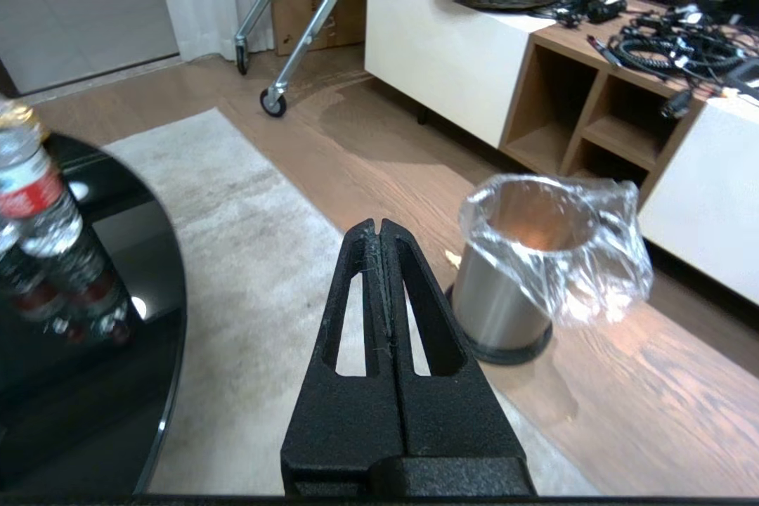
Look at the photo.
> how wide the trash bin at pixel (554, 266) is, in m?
0.299 metres
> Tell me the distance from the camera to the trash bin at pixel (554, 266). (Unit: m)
0.677 metres
